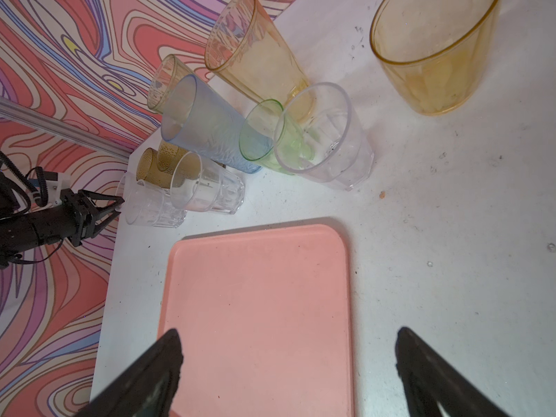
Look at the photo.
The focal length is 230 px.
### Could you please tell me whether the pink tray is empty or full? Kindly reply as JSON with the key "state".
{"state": "empty"}

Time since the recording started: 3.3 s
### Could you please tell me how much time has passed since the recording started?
3.3 seconds have passed since the recording started.

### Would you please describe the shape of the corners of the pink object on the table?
Its corners are rounded.

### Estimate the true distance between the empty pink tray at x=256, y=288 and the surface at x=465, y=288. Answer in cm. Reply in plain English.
The Euclidean distance from the empty pink tray at x=256, y=288 to the surface at x=465, y=288 measures 23.5 cm.

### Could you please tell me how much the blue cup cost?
Can't tell from the photo.

